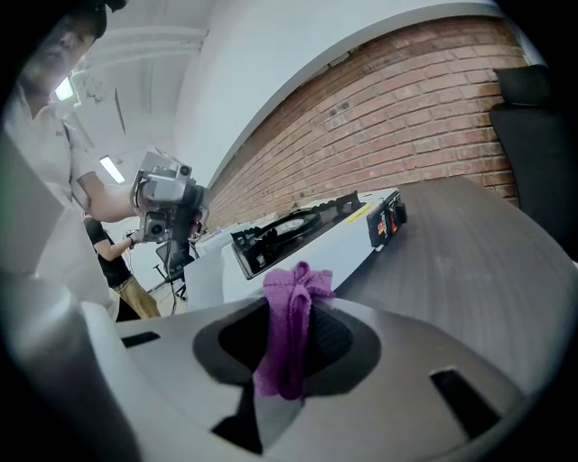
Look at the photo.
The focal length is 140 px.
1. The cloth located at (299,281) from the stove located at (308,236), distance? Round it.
~0.08 m
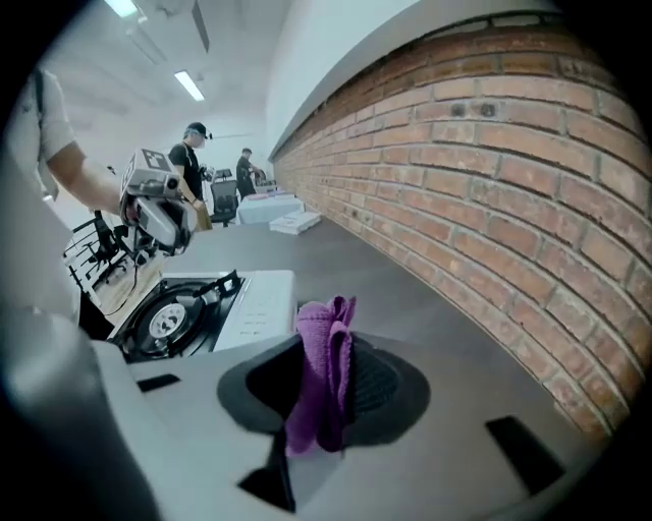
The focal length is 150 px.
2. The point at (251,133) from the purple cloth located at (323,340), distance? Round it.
~4.76 m
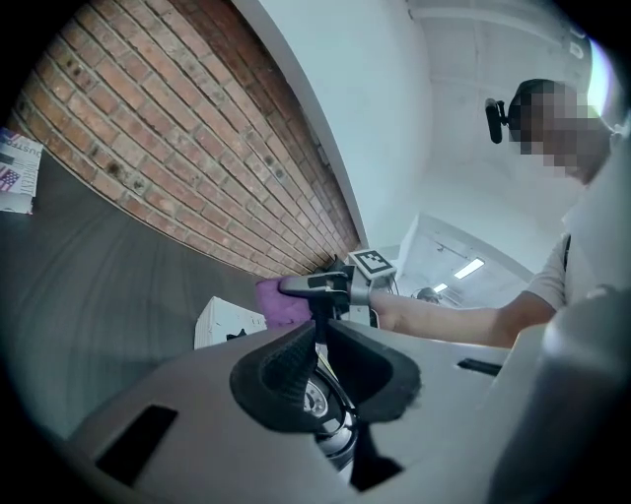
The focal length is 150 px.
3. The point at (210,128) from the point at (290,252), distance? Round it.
~0.68 m
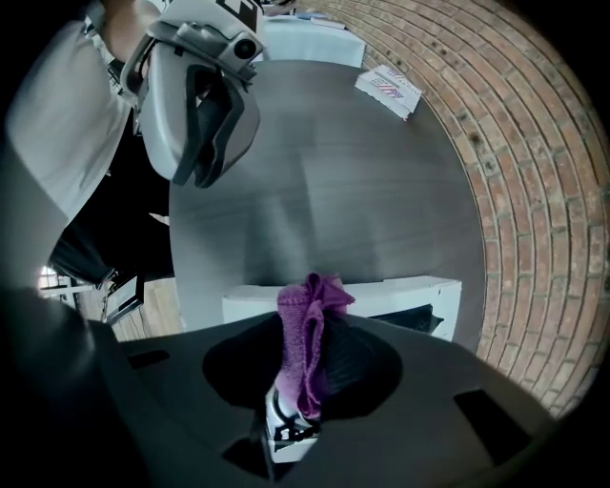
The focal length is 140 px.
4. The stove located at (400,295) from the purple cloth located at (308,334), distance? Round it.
~0.12 m
